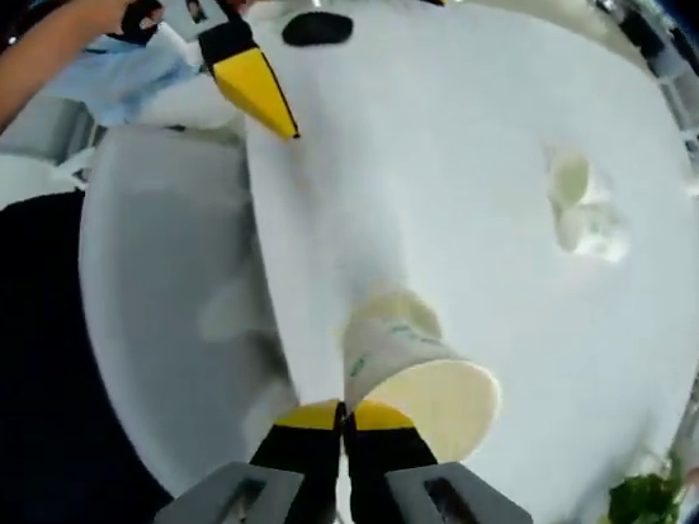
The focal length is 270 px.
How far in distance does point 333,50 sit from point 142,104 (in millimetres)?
540

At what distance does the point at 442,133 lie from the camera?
270 millimetres

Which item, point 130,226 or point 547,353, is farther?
point 547,353

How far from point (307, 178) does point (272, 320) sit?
0.16 meters

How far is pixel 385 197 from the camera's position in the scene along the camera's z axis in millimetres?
272

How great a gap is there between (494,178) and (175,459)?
0.45 metres

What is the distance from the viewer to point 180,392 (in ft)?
0.65

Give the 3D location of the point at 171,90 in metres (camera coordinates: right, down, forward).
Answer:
(-0.439, -0.446, 0.466)

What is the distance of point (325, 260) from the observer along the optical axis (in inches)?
10.82

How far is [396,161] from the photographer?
0.27m

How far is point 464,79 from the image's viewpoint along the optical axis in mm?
268

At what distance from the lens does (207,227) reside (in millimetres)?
255

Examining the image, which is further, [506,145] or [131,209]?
[506,145]

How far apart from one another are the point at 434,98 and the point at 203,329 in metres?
0.36

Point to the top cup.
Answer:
[412, 381]

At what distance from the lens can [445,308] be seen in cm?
26.7

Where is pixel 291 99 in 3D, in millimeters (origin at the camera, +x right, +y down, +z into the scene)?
(-69, -200, 281)

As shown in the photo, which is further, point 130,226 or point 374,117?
point 374,117
